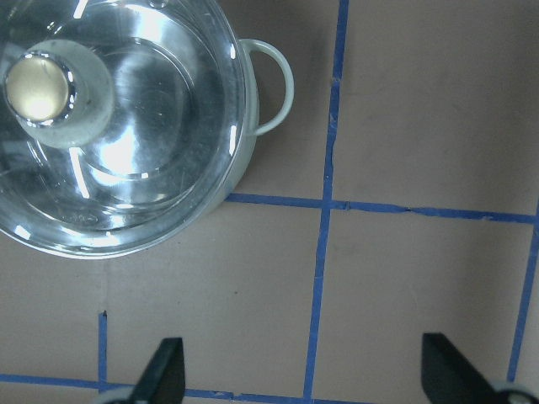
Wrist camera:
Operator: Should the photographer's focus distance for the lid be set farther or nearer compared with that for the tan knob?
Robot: farther
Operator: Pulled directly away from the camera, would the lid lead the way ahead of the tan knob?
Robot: yes
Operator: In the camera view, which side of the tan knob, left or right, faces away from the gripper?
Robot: left
